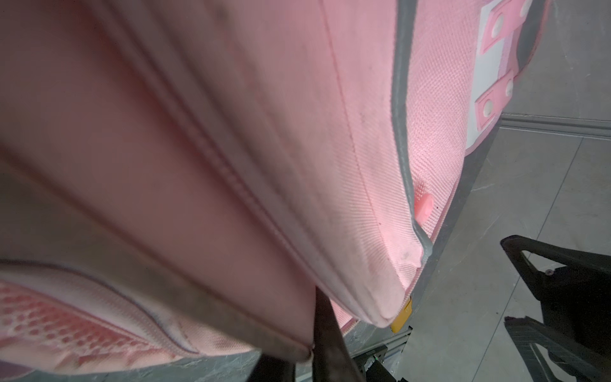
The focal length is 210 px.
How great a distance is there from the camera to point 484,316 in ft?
2.068

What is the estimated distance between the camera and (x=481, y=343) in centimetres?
61.7

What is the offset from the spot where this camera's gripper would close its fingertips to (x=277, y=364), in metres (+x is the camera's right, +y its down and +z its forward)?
(-0.007, -0.002, -0.033)

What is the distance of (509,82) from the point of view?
18.6 cm

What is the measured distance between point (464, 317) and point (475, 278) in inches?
4.56

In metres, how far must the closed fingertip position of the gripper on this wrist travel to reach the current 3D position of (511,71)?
0.243

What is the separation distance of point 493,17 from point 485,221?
2.535 feet

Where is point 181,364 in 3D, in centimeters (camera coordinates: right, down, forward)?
(-11.1, 15.5, 19.2)

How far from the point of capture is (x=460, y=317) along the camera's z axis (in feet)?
2.181

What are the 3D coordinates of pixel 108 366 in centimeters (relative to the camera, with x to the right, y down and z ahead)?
(-9.2, 8.1, 10.0)

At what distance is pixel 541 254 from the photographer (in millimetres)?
175

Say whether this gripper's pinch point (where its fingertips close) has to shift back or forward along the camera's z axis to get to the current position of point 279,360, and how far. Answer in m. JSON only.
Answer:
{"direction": "back", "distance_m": 0.032}

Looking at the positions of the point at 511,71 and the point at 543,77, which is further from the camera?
the point at 543,77

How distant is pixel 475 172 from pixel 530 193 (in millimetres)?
167

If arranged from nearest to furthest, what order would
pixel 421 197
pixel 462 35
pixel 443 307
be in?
pixel 462 35 → pixel 421 197 → pixel 443 307

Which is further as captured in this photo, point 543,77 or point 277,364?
point 543,77

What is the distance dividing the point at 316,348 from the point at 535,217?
0.872 metres

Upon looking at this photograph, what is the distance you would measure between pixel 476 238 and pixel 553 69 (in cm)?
46.4

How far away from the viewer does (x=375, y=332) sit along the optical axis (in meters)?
0.499

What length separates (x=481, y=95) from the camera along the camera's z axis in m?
0.166

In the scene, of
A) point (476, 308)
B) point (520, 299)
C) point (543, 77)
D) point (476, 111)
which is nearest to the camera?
point (476, 111)

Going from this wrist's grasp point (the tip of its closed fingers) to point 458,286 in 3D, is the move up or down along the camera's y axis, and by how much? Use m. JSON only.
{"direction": "down", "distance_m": 0.267}

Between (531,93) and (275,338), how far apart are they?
876 millimetres

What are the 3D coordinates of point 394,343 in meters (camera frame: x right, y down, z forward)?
(0.269, 0.456, 0.640)

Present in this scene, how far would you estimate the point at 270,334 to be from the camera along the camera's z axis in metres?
0.072

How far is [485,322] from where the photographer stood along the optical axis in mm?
626
